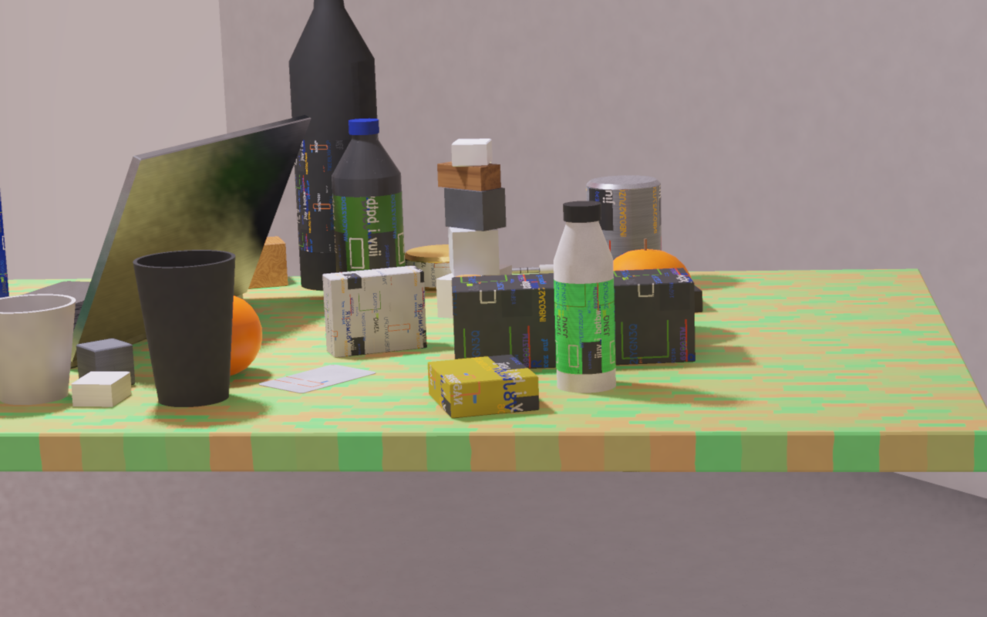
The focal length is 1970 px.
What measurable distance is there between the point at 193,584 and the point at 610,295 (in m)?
2.42

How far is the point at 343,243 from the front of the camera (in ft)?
6.38

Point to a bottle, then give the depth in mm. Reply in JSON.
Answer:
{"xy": [584, 302], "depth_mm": 1542}

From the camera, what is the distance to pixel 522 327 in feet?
5.37

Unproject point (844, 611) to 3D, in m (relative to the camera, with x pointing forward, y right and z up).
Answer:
(3.544, 0.633, -0.546)

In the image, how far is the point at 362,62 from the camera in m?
1.98

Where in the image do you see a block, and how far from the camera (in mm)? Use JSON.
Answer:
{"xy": [101, 389], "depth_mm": 1564}

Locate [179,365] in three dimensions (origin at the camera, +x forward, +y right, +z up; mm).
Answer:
(1545, -247, -45)

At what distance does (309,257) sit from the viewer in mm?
2020

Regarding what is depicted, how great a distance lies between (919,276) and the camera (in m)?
1.98

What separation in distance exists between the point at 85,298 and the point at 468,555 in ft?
7.61

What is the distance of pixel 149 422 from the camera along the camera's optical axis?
151.3 cm

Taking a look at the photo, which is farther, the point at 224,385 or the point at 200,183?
the point at 200,183

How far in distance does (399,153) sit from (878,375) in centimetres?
438.1

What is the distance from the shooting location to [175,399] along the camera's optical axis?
5.102 ft

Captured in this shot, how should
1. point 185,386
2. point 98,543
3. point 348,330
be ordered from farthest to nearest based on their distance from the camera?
point 98,543 → point 348,330 → point 185,386

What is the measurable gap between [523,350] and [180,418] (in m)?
0.30

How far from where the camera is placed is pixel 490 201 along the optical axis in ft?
6.08

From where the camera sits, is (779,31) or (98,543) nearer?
(98,543)
